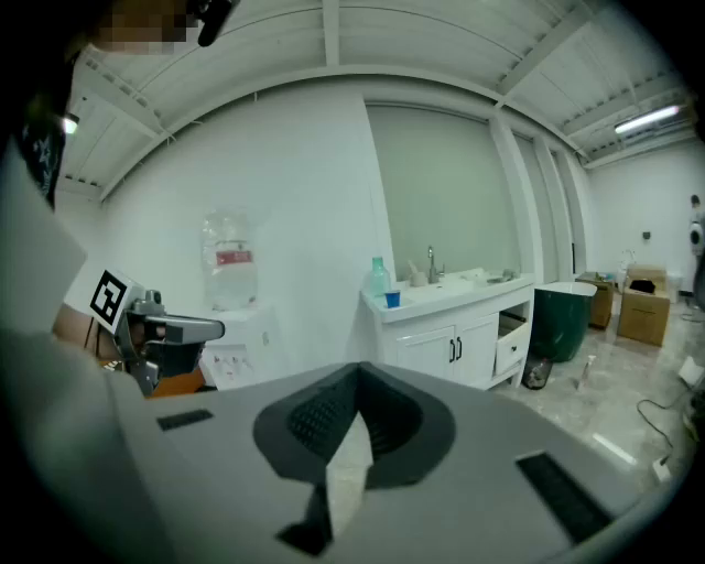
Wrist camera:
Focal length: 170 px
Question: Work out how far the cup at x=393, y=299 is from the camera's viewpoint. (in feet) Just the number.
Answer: 2.2

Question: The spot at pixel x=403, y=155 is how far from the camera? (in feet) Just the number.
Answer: 4.2

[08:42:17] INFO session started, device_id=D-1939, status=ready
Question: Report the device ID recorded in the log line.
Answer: The device ID is D-1939.

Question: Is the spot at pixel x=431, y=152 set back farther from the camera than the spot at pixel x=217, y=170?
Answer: yes

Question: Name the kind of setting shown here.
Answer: An indoor room with white walls

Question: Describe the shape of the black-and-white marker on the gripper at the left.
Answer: A flat square

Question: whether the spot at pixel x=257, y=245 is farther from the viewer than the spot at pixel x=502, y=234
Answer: no

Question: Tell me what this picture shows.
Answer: A wide-angle view from a gripper shows a white room with a sink cabinet, a large water jug, a dark green tub and cardboard boxes.

